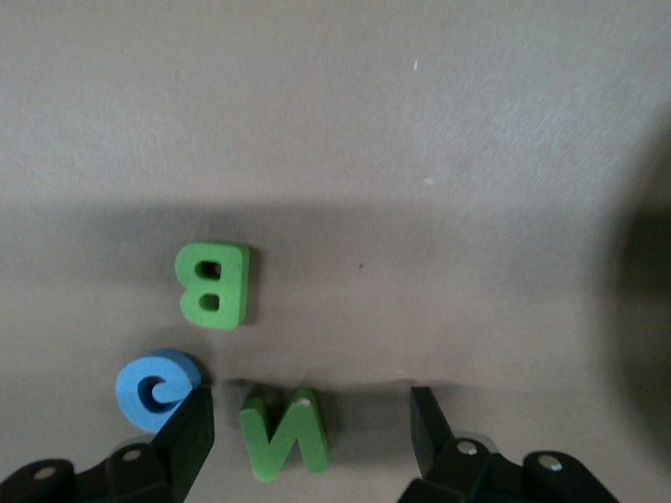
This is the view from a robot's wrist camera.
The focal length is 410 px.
<question>Say the depth of the spot at x=415, y=372. [cm]</question>
<answer>Estimated at 15.3 centimetres.</answer>
<question>Find the depth of the spot at x=7, y=293. [cm]</question>
<answer>Approximately 16.0 centimetres.</answer>
<question>distance camera the spot at x=216, y=364
[cm]</question>
<answer>I'd estimate 15.8 centimetres.</answer>
